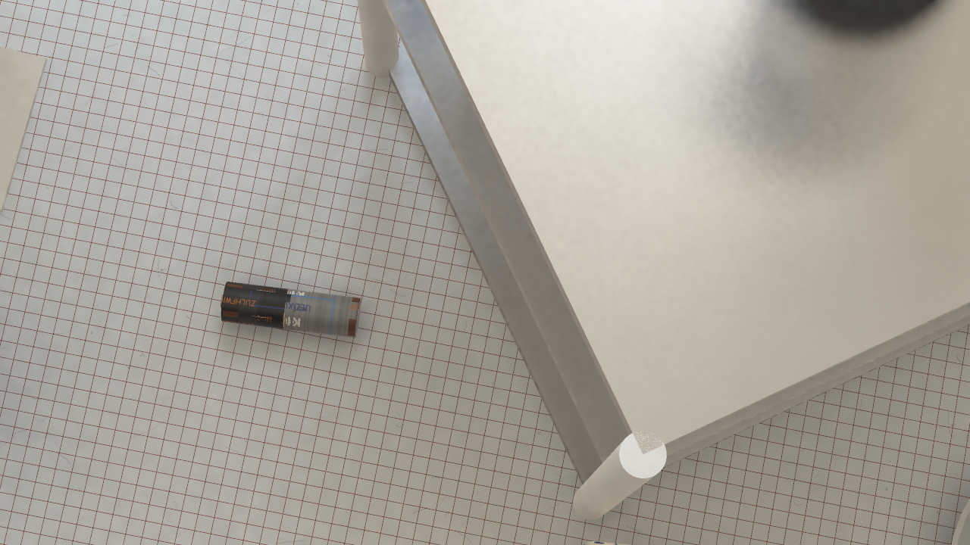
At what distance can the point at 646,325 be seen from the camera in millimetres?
816

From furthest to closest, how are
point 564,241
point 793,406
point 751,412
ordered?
point 793,406 > point 751,412 > point 564,241

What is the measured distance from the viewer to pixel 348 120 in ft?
3.655

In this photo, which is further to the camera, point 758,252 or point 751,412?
point 751,412

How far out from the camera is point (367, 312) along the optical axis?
3.596 ft

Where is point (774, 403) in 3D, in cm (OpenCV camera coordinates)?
(13.1, 5.9, 94.6)

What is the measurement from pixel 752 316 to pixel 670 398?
0.151 ft

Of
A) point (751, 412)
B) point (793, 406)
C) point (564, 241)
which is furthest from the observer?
point (793, 406)

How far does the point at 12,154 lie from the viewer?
1103 mm

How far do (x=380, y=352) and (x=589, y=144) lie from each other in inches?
11.64

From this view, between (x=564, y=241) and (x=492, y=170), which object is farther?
(x=492, y=170)

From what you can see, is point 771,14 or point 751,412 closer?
point 771,14

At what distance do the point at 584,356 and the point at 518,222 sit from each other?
6.9cm

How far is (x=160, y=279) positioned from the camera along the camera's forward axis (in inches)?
43.18

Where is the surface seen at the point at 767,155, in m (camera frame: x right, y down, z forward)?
(0.112, -0.046, 0.829)

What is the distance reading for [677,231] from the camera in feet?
2.701

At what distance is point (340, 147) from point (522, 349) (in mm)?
146

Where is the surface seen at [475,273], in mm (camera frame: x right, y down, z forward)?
(-5, 1, 1101)

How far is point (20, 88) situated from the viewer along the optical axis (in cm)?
110.9

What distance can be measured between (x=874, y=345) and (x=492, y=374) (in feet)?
1.028

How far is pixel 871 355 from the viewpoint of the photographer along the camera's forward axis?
0.951m

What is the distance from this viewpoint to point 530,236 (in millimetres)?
957

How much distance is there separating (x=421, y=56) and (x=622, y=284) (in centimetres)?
20.2
